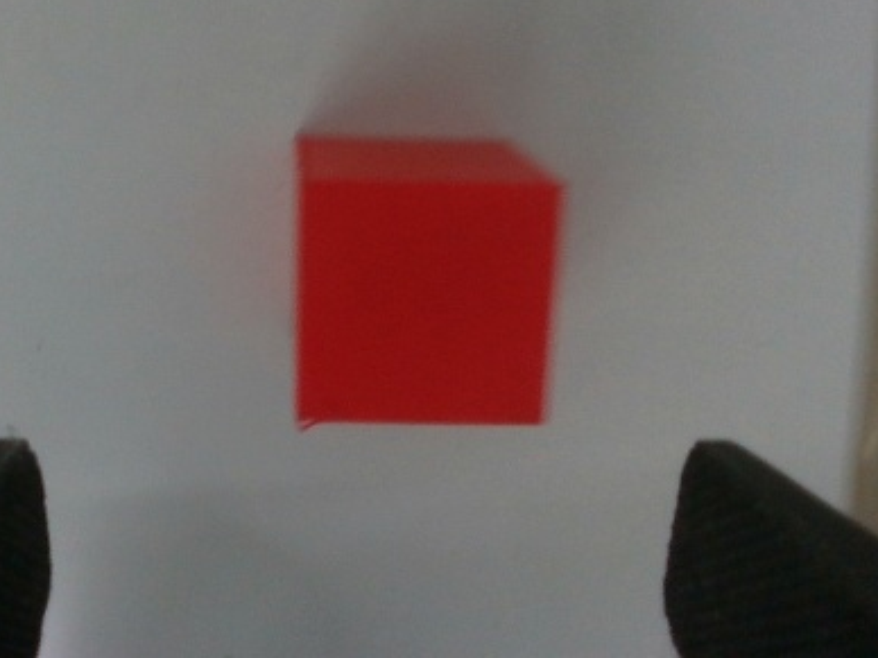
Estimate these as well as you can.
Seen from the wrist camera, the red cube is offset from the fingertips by 1.6 cm right.
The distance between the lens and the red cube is 18.4 cm.
